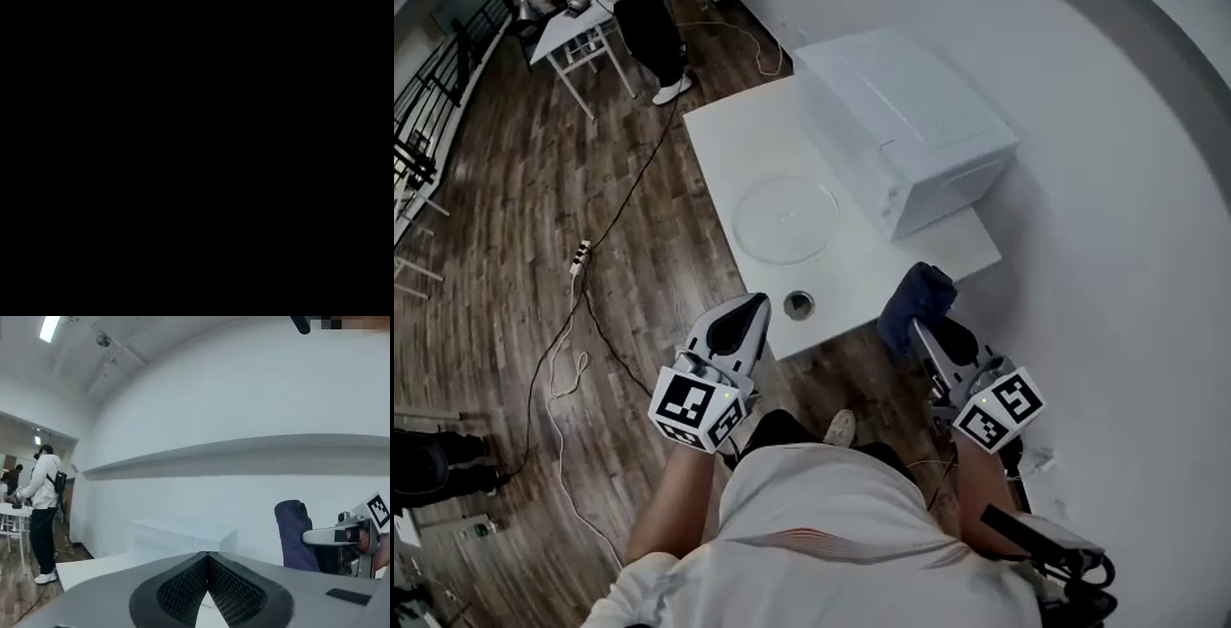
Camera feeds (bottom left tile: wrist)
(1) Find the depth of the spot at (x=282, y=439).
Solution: Roughly 60.9 cm.
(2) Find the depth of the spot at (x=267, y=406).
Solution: Roughly 65.4 cm.
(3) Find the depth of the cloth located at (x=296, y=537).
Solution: Roughly 17.1 cm.
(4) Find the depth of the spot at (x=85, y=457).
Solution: Roughly 232.8 cm.
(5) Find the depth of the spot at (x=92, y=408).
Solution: Roughly 260.4 cm.
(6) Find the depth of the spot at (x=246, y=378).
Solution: Roughly 77.8 cm.
